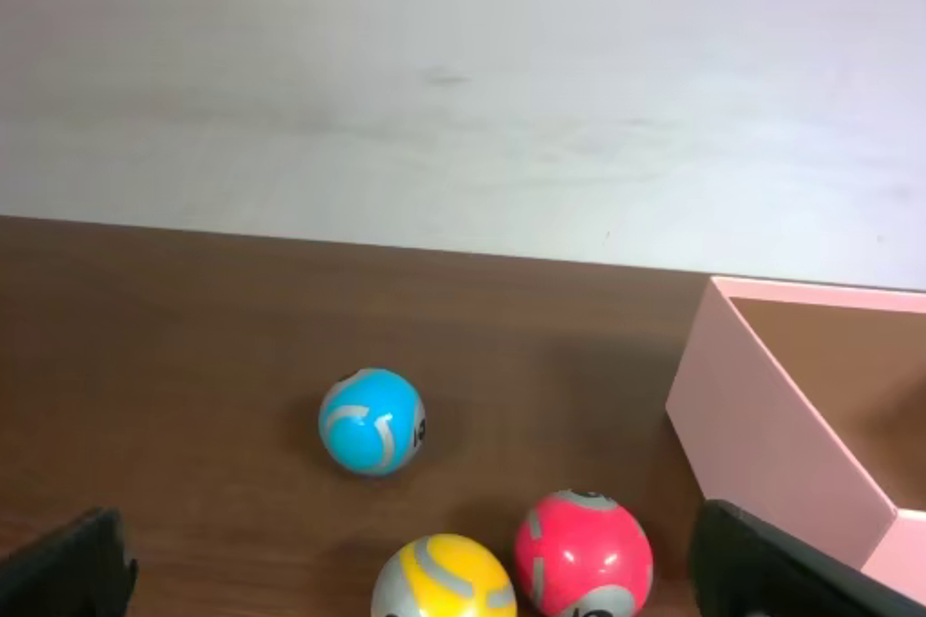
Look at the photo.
(1) In order to align with the yellow ball, should the arm translate left or right?
Solution: Right.
(2) Need depth of the yellow ball from the camera.
Solution: 22.3 cm.
(3) In the wrist camera, up or down from the end effector centerline, how far is the yellow ball?
Solution: Down: 11.6 cm.
